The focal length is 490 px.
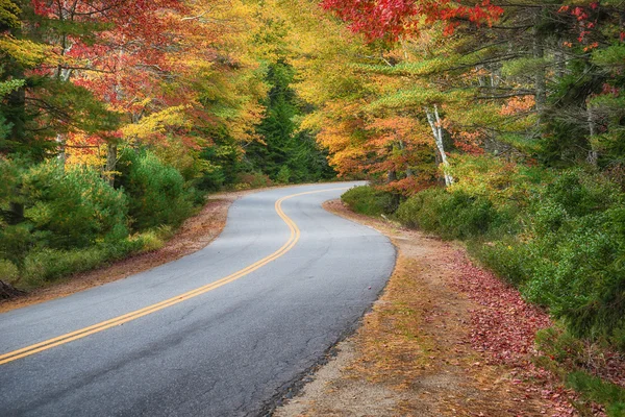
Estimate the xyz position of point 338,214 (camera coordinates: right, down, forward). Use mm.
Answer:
(1444, 324, 27938)

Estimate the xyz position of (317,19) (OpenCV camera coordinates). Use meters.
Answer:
(0.22, -8.83, 23.08)

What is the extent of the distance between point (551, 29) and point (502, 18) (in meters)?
1.47

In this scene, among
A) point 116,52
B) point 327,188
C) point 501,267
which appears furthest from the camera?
point 327,188

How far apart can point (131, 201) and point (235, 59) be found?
9194mm

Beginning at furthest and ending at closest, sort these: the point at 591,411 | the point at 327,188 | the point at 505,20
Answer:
the point at 327,188 > the point at 505,20 > the point at 591,411

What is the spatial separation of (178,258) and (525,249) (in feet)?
31.5

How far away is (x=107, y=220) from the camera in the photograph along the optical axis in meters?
16.6

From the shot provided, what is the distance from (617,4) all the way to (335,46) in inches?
623

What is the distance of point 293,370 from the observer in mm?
5480

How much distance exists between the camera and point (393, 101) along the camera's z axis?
567 inches

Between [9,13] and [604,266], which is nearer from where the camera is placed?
[604,266]

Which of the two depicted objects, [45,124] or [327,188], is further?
[327,188]

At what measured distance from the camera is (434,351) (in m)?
6.16

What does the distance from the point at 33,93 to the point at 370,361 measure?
12.4 metres

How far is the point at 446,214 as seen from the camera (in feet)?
60.0

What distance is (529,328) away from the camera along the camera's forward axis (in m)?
7.40

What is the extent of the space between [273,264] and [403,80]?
10.6 meters

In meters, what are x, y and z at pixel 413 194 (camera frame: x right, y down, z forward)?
(4.69, -0.66, 23.05)

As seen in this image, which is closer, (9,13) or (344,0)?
(344,0)

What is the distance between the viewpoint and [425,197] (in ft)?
67.7

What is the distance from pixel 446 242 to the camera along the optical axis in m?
17.8

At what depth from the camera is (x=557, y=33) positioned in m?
11.3
